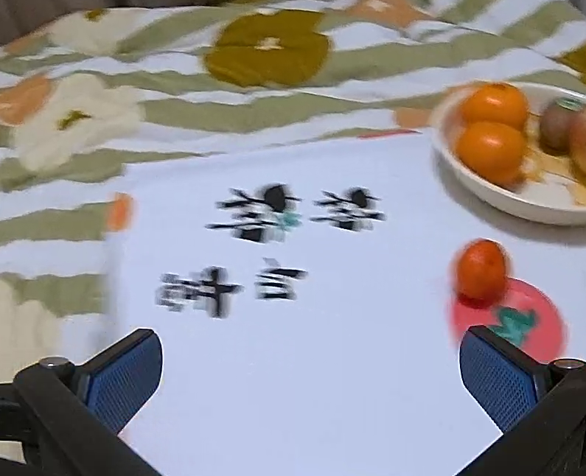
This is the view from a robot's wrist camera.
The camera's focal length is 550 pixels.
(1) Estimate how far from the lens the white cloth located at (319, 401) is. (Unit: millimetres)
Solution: About 301mm.
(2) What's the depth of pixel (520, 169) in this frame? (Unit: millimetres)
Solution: About 400mm.
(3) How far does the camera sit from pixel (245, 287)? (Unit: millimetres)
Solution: About 370mm.
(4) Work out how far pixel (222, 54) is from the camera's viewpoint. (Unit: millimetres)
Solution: About 1041mm.
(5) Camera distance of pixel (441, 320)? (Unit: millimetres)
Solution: About 334mm.
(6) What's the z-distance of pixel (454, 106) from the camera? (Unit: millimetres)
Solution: About 462mm.
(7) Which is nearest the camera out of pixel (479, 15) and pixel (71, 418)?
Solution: Pixel (71, 418).
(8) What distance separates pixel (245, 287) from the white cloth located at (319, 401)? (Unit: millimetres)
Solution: About 102mm.
